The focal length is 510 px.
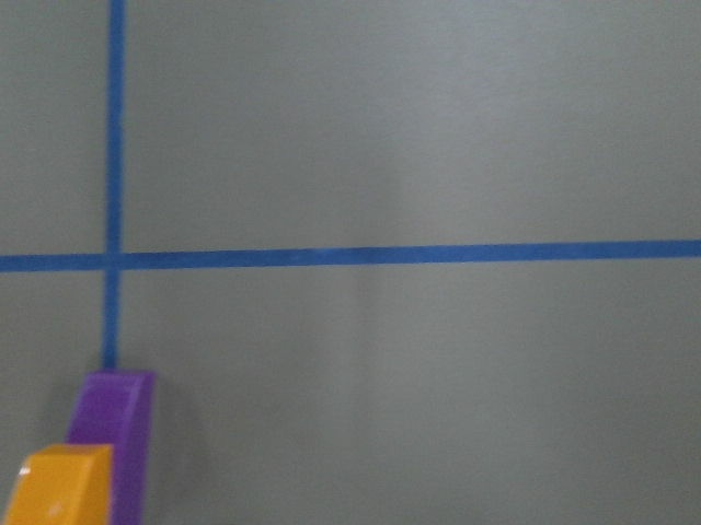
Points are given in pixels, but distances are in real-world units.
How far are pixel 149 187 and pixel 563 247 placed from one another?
24.4 centimetres

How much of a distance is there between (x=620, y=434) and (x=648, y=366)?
0.041m

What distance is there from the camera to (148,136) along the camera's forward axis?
302 mm

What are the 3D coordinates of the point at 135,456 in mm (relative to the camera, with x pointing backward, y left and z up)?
(-269, 115, -104)

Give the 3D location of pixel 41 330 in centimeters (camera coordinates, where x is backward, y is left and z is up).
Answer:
(-29.7, 18.3, -4.1)

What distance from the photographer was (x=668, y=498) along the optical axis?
28.0cm

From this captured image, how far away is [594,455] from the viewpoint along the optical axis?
0.283 meters

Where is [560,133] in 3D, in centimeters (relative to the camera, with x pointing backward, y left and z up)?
(-29.3, -12.1, 7.4)

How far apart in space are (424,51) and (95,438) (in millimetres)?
277

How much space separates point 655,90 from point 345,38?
0.600ft

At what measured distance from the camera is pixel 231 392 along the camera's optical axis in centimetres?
29.1

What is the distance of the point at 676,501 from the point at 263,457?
0.232 meters

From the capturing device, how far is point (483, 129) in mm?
295

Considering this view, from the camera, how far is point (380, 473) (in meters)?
0.286

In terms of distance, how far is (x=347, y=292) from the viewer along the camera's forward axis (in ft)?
0.960

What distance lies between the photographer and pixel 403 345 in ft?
0.950

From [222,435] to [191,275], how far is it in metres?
0.094

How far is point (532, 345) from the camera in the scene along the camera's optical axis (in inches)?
11.30
